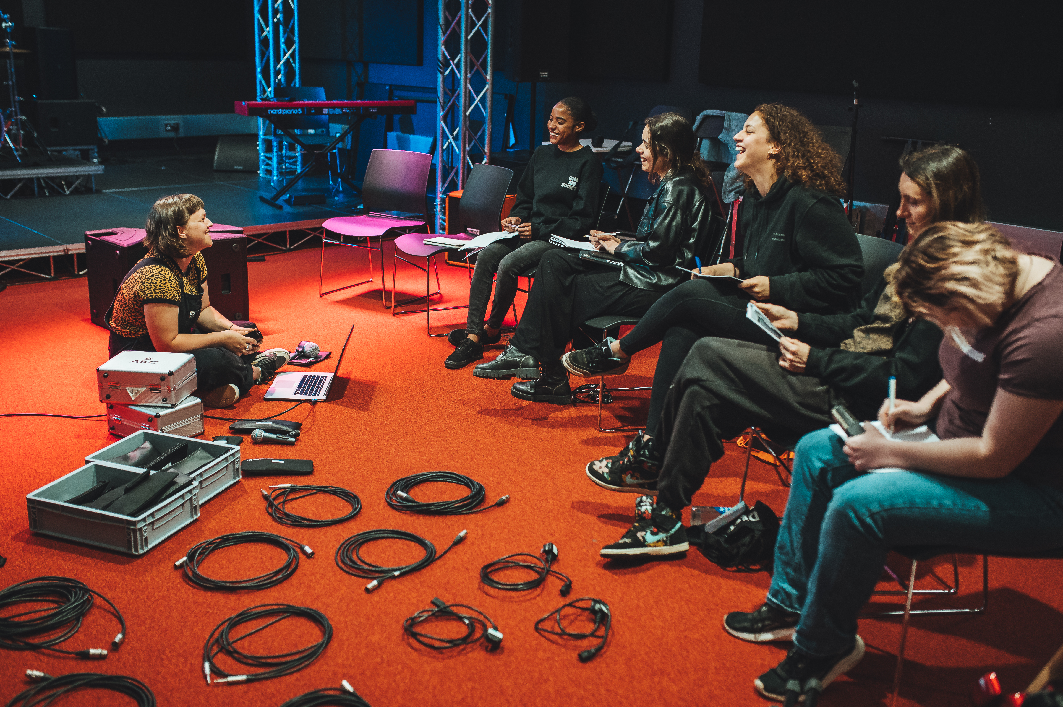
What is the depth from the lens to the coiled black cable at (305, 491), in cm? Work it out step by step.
Opposite edges: (267, 504), (361, 508)
Physical size across the line of sight ≈ 33.2 cm
Size in the image = √((361 − 267)² + (508 − 504)²) = 94 px
Focal length ≈ 820 px
Depth = focal length × physical size / size in the image = 820 × 33.2 / 94 = 289.6 cm
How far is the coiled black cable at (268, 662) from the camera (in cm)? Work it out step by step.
Opposite edges: (203, 652), (332, 630)
Physical size across the line of sight ≈ 34.2 cm
Size in the image = √((332 − 203)² + (652 − 630)²) = 131 px
Depth = focal length × physical size / size in the image = 820 × 34.2 / 131 = 214.1 cm
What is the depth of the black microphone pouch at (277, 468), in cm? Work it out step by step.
Opposite edges: (241, 467), (313, 466)
Physical size across the line of sight ≈ 27.0 cm
Size in the image = √((313 − 241)² + (467 − 466)²) = 72 px
Depth = focal length × physical size / size in the image = 820 × 27.0 / 72 = 307.5 cm
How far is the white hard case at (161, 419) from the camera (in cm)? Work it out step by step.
Opposite edges: (107, 416), (203, 416)
Physical size across the line of sight ≈ 38.5 cm
Size in the image = 203 − 107 = 96 px
Depth = focal length × physical size / size in the image = 820 × 38.5 / 96 = 328.9 cm
